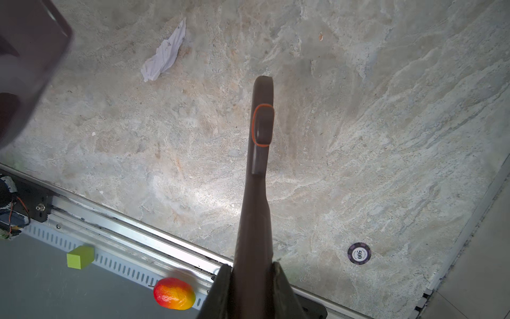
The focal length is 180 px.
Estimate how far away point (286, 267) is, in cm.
35.2
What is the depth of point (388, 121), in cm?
29.3
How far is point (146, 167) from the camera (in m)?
0.352
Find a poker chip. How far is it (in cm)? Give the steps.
Pixel: (358, 253)
Edges: (347, 253), (370, 253)
Size in the image = 370 - 347 = 23 px
Physical size ≈ 4.1 cm
Distance from the camera = focal length × physical size / size in the image = 180 × 4.1 / 23 = 32.1 cm
